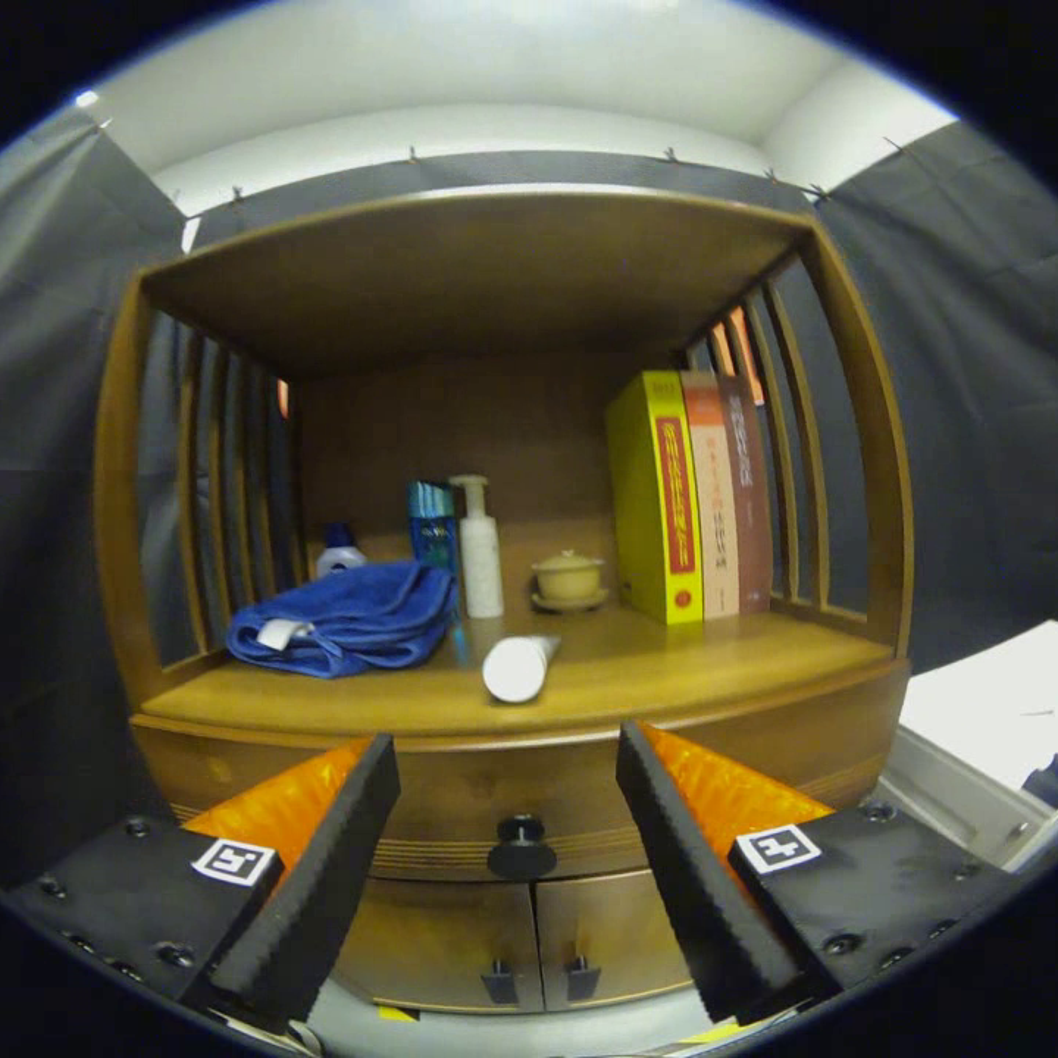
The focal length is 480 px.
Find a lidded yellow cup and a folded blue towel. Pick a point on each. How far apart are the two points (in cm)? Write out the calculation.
Lidded yellow cup: at (567, 578), depth ≈ 53.0 cm
Folded blue towel: at (344, 617), depth ≈ 36.5 cm
Difference across the image ≈ 19.9 cm
Depth difference = 53.0 - 36.5 = 16.5 cm
Total distance = √(difference across the image² + depth difference²) = √(19.9² + 16.5²) = 25.9 cm
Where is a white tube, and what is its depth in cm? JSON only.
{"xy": [519, 666], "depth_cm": 28.0}
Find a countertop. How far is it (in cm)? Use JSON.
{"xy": [697, 669], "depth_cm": 30.5}
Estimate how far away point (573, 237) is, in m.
0.30
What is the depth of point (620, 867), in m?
0.24
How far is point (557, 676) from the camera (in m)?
0.33
